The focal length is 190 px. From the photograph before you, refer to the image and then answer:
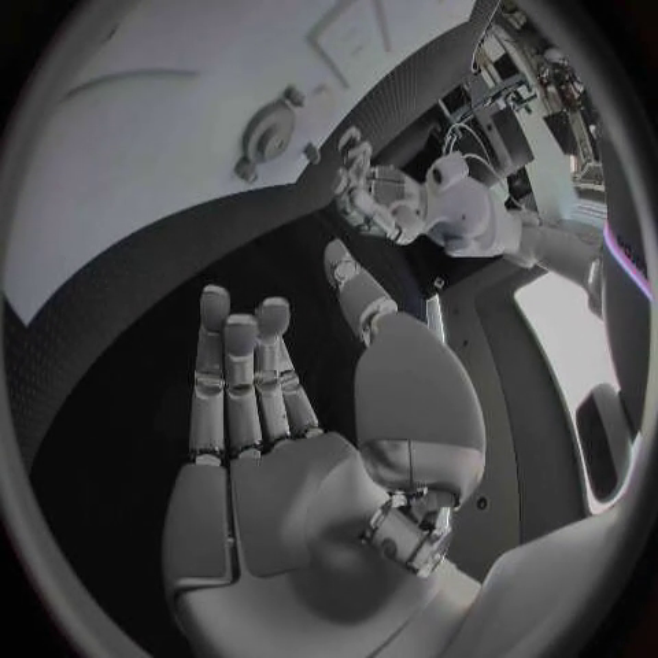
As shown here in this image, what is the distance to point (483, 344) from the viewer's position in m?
1.80

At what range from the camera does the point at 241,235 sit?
32.2cm

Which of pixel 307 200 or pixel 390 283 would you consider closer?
pixel 307 200

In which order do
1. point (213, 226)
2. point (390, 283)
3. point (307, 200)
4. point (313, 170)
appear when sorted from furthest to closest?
point (390, 283) → point (307, 200) → point (313, 170) → point (213, 226)

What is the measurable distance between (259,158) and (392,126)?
0.47 meters

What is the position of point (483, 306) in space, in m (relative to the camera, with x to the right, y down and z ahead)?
(2.160, -0.238, 1.965)

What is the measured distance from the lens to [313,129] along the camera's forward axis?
7.76 inches

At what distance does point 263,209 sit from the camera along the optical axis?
12.20 inches

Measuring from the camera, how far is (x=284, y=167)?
0.778ft

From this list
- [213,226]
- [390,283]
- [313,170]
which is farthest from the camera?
[390,283]

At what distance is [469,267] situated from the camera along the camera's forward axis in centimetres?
222.3

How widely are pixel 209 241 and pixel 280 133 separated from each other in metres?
0.17

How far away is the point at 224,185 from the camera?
165mm

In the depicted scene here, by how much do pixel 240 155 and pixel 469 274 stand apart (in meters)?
3.19

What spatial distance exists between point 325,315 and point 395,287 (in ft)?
3.82

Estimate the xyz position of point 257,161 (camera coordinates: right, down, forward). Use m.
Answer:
(-0.070, -0.140, 0.156)

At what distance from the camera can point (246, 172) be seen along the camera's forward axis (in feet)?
0.52

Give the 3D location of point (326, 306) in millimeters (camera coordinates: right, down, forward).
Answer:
(14, -94, 986)

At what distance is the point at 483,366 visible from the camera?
1.70 m

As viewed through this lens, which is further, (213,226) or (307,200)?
(307,200)

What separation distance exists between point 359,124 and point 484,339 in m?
2.50

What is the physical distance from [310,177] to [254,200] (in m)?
0.16
